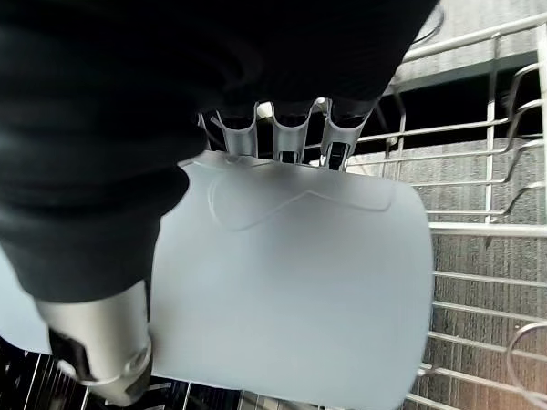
State how much farther from the camera point (334, 269) is than point (258, 78). (Unit: cm) Tell me briefly.
It's 3.4 centimeters deeper.

Let me know the depth of point (332, 67). (Unit: cm) Tell me briefly.
The depth is 6.6 centimeters.

How much distance separates the camera from point (519, 148), in cm? Tell me briefly.
I'd say 22.1 centimeters.

Give the range difference of point (436, 48) relative to point (42, 271). (Unit: cm) Tell me briefly.
Around 14.7 centimeters, I think.

Distance between point (436, 48) and point (421, 293) please
(Unit: cm) Tell me briefly.
About 18.4 centimeters, straight-line.

how far away is point (421, 293) from the camera in this shot
(Unit: cm) Tell me briefly.
Estimated at 9.8 centimeters.

